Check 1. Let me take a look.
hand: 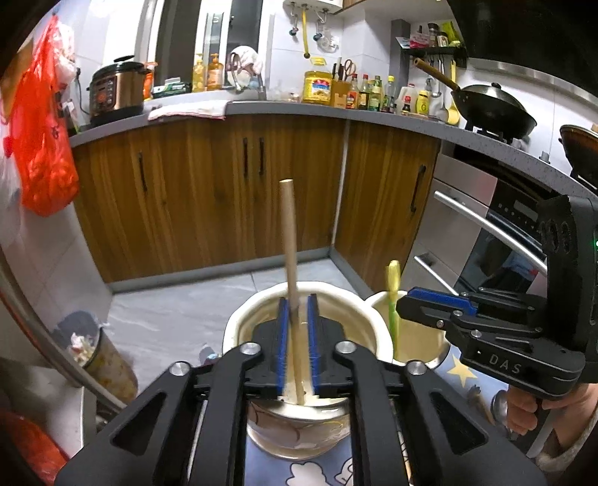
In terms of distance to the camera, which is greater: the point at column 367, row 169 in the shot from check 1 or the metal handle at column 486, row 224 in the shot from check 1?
It's the point at column 367, row 169 in the shot from check 1.

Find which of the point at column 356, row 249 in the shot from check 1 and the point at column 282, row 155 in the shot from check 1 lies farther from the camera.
Probably the point at column 356, row 249 in the shot from check 1.

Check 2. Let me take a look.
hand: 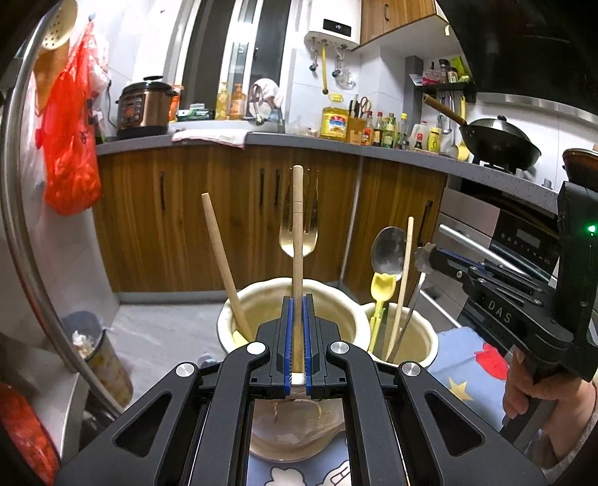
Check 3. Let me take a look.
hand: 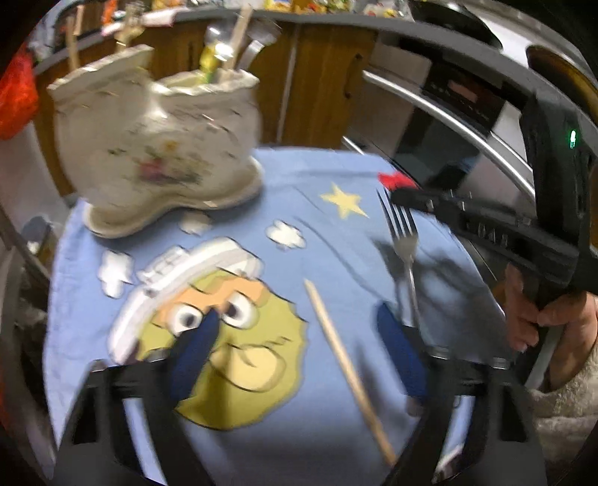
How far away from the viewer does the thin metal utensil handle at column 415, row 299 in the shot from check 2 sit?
I'd say 19.4 cm.

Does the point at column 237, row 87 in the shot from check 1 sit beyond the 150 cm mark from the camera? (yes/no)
no

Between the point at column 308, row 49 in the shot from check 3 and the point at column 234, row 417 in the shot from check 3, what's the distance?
Somewhere around 103.3 cm.

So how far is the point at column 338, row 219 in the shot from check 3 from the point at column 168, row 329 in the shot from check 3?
Estimated: 18.3 cm.

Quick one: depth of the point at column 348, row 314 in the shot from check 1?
It's roughly 13.1 cm from the lens.

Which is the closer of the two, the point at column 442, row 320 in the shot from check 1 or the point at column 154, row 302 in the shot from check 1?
Closer: the point at column 442, row 320 in the shot from check 1

